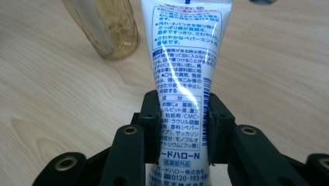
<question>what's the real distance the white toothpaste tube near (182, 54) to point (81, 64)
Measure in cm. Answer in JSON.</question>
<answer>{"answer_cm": 22.5}</answer>
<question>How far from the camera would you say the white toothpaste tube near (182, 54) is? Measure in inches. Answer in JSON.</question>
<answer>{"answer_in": 3.3}</answer>
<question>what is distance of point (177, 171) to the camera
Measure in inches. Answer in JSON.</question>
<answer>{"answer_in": 3.1}</answer>
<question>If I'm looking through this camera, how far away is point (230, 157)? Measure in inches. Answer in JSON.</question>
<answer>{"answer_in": 2.9}</answer>
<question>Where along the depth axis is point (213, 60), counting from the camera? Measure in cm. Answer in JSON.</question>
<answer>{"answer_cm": 8.7}</answer>
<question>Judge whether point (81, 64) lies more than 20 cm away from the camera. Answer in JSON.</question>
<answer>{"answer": true}</answer>
